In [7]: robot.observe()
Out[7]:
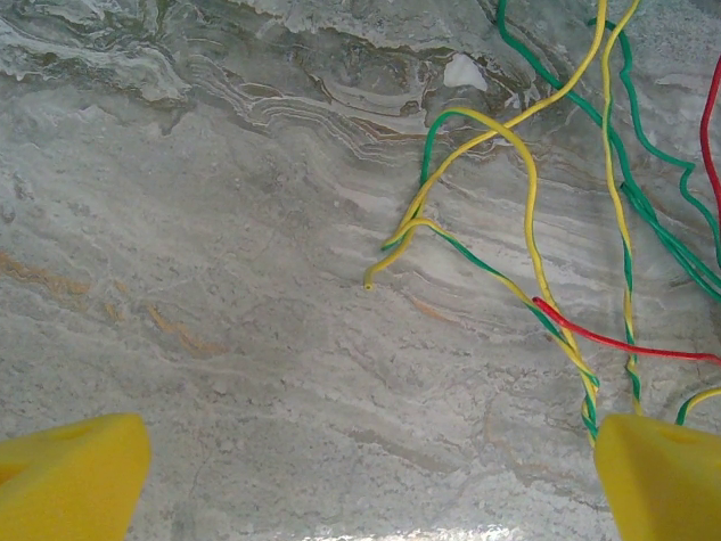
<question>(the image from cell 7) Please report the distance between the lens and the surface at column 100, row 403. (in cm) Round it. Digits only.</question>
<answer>16</answer>
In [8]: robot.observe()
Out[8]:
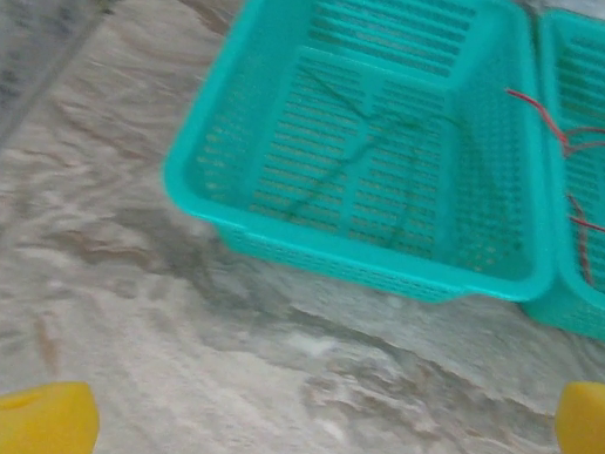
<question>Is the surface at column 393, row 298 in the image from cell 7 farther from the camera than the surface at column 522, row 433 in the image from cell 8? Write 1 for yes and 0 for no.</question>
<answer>0</answer>
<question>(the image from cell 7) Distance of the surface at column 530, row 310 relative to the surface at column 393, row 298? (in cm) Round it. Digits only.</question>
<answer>6</answer>
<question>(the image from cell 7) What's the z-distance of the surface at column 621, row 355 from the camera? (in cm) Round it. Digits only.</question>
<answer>20</answer>
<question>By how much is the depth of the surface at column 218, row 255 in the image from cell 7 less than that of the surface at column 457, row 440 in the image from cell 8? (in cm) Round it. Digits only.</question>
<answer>16</answer>
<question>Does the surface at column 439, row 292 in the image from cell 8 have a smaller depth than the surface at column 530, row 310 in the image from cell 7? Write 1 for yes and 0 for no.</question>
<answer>0</answer>
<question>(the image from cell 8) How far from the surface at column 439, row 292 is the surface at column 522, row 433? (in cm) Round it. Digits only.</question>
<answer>13</answer>
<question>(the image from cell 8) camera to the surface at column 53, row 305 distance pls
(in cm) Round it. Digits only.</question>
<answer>34</answer>
